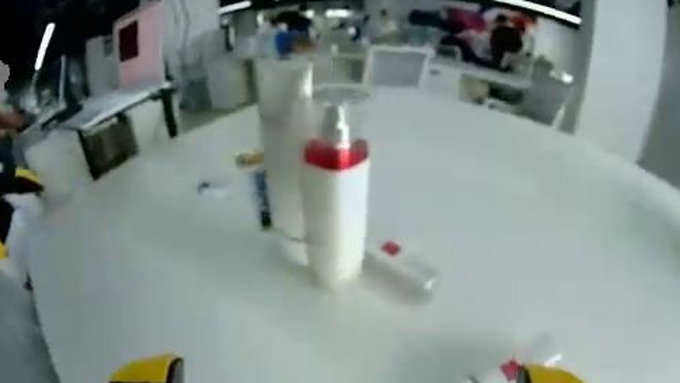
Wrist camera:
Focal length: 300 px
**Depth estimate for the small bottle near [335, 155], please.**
~7.5 inches

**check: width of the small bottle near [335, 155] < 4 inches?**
Yes

